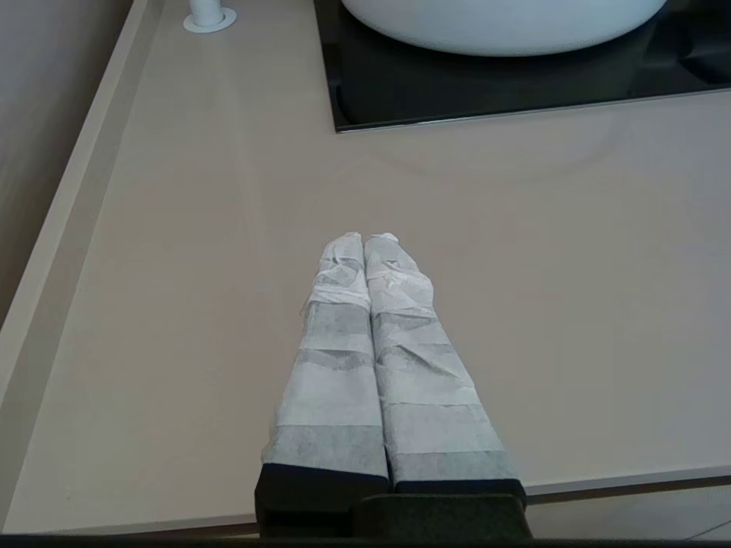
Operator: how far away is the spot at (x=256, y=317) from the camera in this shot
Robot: 29 centimetres
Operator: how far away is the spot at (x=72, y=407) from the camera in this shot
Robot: 25 centimetres
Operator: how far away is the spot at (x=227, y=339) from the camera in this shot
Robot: 28 centimetres
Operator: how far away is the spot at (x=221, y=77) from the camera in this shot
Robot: 45 centimetres
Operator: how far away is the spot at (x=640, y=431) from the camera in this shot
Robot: 24 centimetres
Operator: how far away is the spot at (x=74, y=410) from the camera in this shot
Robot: 25 centimetres
